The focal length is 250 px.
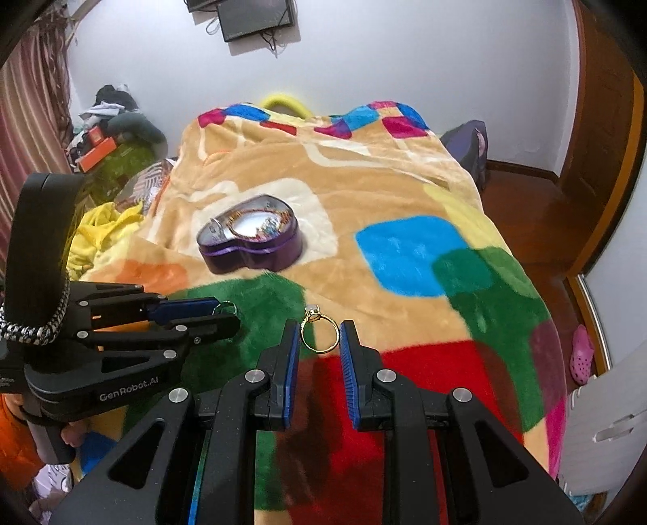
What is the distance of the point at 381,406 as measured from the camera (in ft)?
0.223

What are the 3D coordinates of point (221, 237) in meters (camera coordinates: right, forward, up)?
(-0.093, 0.236, 0.030)

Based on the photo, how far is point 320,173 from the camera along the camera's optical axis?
12.68 inches

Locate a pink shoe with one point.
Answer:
(582, 355)

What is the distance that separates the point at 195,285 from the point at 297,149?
0.858 ft

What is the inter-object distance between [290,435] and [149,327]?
5.76 inches

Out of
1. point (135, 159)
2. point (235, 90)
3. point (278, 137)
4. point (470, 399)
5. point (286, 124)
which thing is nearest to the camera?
point (470, 399)

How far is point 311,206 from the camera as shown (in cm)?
28.3

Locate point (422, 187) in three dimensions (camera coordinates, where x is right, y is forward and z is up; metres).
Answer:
(0.133, 0.279, 0.099)

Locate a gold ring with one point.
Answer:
(319,350)

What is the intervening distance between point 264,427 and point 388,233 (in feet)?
0.659

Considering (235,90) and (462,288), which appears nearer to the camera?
(462,288)

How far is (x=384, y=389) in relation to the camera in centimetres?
7.2

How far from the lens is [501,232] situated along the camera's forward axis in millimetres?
989

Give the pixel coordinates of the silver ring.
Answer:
(223,307)

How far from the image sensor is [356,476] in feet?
0.321

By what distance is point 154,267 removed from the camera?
0.791 feet

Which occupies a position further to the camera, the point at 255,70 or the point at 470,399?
the point at 255,70

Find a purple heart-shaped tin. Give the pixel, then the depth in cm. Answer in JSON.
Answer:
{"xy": [250, 257], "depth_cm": 21.3}

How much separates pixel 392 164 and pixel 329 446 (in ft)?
1.683

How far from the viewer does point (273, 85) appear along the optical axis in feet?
3.784

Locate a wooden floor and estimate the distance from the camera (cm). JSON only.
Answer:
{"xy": [525, 210], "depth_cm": 106.7}
